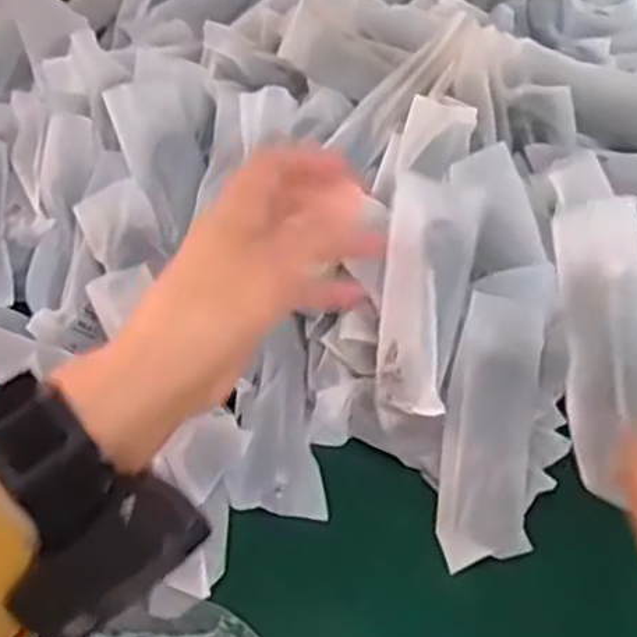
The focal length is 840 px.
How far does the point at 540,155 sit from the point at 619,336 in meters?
0.201

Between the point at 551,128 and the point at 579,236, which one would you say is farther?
the point at 551,128

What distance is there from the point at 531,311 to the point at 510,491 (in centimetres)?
10.9

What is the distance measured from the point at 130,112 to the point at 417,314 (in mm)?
237

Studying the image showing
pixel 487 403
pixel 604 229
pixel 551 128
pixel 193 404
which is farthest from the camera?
pixel 551 128

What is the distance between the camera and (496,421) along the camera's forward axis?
18.92 inches

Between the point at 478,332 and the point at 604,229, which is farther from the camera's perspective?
the point at 478,332

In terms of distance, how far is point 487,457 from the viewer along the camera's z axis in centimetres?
47.6

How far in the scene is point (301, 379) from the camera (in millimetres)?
523

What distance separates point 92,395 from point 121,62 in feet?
1.231

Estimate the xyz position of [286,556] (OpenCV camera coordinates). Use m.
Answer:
(-0.024, 0.181, 0.638)

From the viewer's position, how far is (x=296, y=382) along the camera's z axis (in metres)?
0.521

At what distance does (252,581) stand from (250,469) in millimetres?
185

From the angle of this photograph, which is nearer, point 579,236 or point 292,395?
point 579,236

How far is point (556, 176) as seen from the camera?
1.690ft

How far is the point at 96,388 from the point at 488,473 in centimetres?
25.3

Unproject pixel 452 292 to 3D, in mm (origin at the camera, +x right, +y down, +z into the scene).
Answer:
(78, -15, 494)

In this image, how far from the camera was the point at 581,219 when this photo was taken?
42.7 cm

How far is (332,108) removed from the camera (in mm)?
586

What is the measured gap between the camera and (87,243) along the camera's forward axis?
539mm

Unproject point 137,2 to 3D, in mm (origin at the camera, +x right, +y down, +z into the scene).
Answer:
(-156, -272, 725)

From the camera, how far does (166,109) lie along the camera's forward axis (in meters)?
0.574

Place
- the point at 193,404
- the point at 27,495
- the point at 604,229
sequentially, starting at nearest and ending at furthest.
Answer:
the point at 27,495 < the point at 193,404 < the point at 604,229
